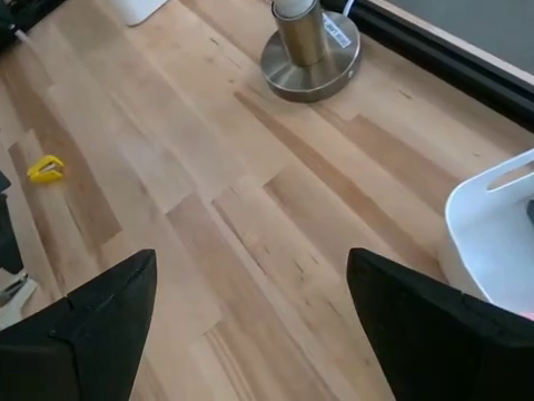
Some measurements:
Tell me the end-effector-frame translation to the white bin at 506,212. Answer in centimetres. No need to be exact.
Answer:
It's 19 cm to the right, 4 cm down and 14 cm forward.
